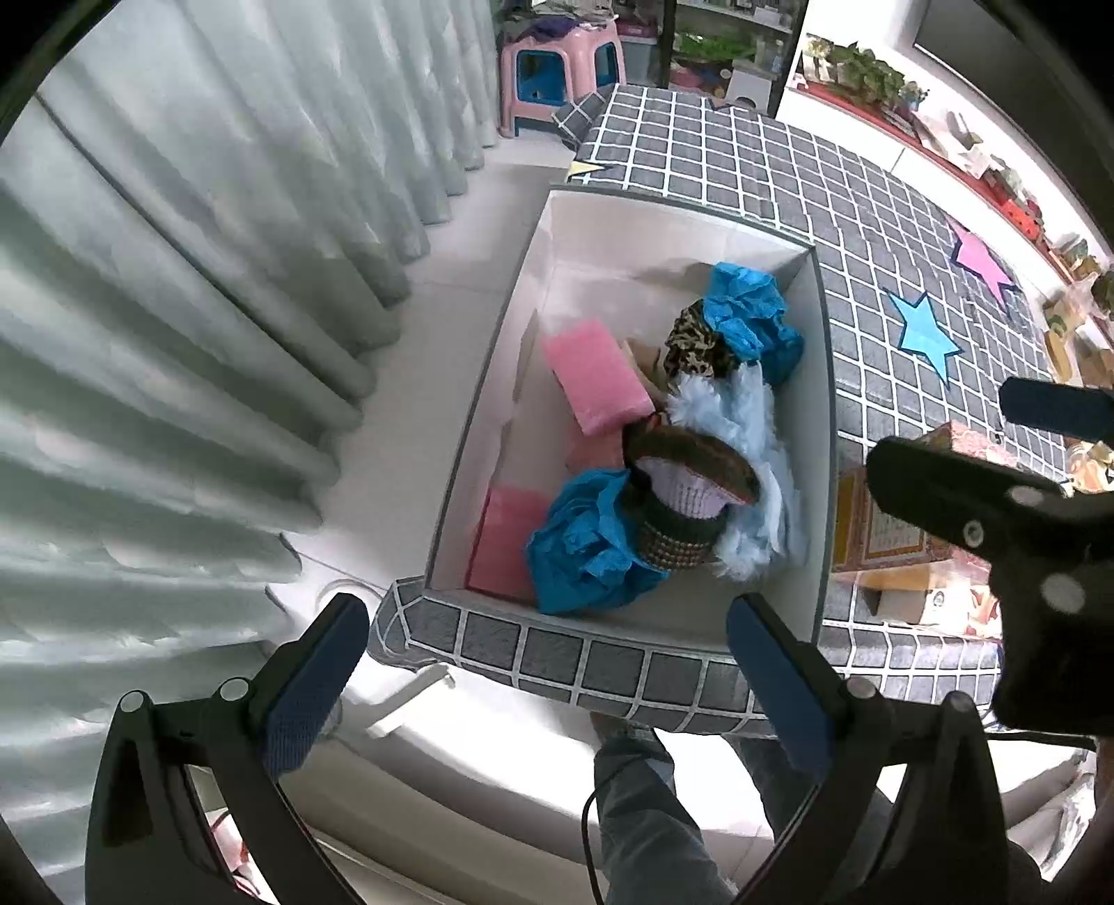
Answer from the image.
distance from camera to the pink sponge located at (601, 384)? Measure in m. 0.245 m
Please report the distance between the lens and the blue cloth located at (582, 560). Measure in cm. 22.6 cm
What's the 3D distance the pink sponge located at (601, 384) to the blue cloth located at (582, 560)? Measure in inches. 4.0 in
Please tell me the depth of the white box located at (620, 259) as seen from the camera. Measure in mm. 316 mm
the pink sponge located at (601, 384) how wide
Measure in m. 0.042 m
